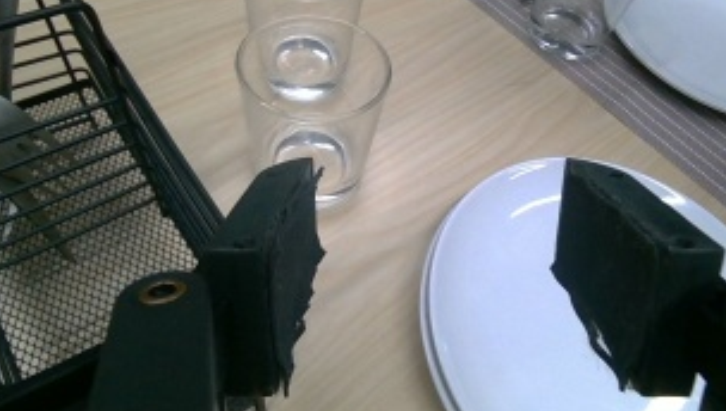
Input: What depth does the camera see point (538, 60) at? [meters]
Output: The camera is 0.397 meters from point (538, 60).
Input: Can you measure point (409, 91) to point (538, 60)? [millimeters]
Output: About 117 millimeters.
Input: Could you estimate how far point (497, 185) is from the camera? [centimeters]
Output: Approximately 29.8 centimeters.
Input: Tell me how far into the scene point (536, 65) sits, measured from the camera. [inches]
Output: Looks like 15.5 inches.
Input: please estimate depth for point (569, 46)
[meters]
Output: 0.399 meters.
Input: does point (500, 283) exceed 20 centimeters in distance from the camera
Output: yes
